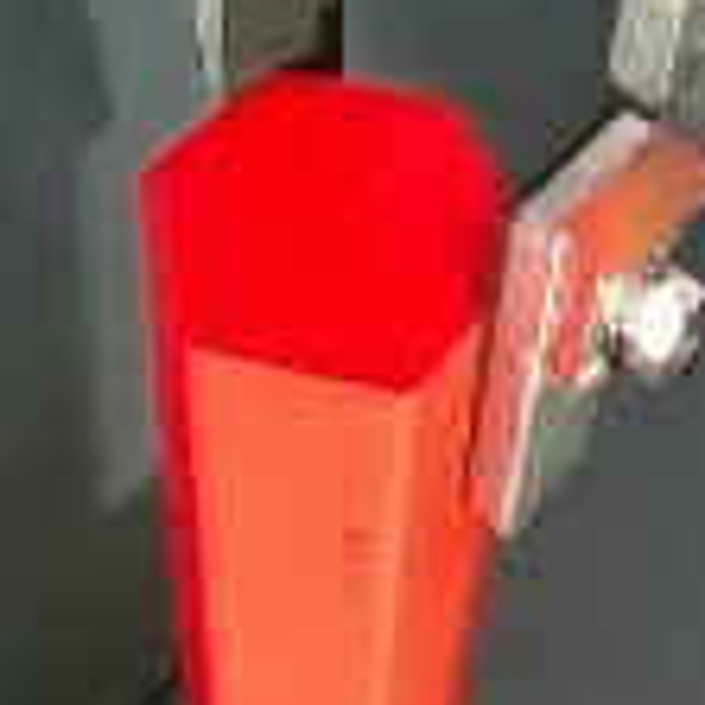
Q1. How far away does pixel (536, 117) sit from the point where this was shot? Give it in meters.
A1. 0.514

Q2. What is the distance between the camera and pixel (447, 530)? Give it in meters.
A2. 0.137

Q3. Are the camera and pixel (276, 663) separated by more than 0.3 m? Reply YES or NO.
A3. NO

